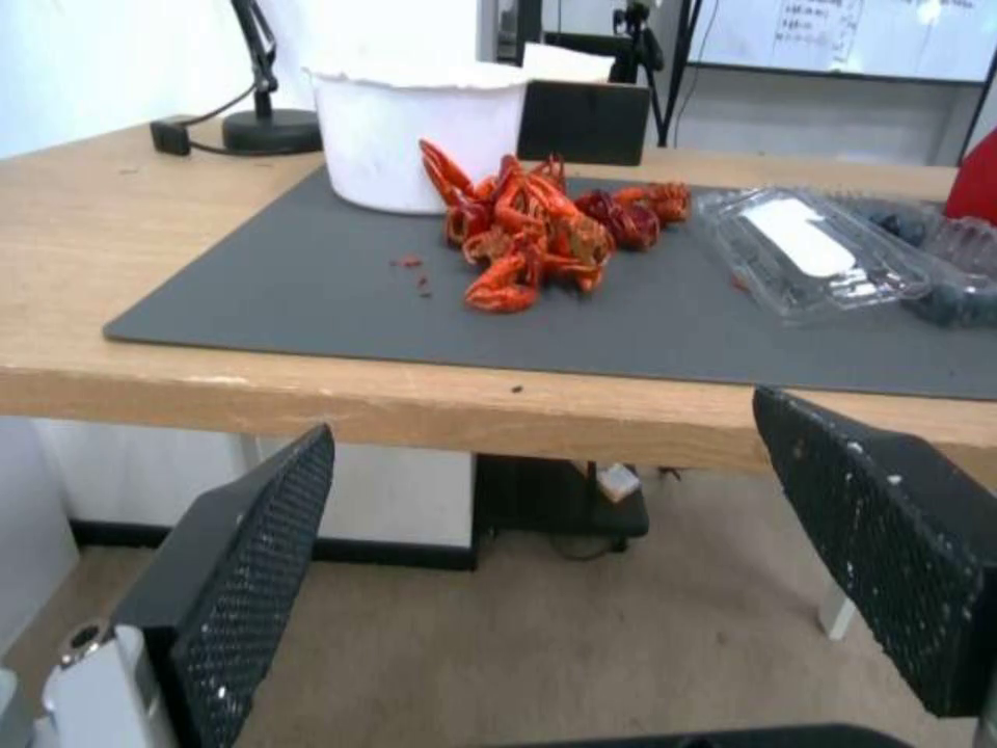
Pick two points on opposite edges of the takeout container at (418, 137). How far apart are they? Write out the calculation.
Real size ~ 18.1 cm
Edges: (322, 137), (517, 137)
Size in the image = 517 - 322 = 195 px
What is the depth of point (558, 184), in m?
0.49
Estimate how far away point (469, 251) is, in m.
0.36
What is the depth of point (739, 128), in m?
2.76
